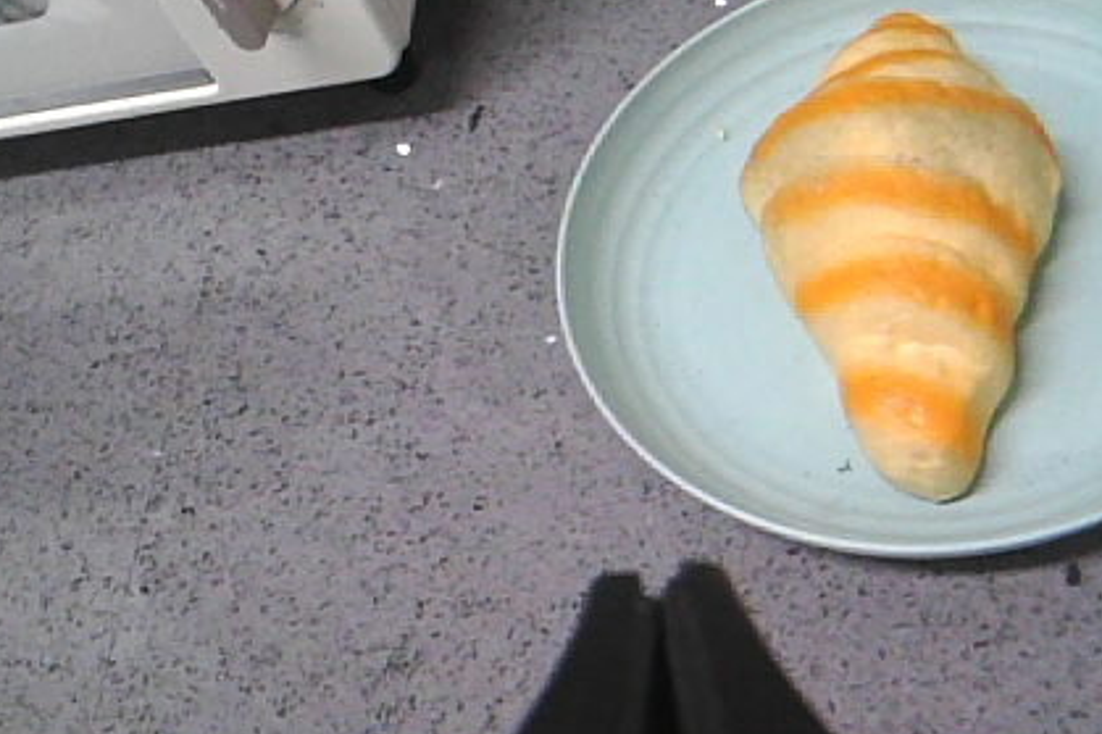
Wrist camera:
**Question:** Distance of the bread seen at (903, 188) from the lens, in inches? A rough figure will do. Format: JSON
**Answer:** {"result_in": 13}

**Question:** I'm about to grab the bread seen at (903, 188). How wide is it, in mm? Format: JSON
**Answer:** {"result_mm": 77}

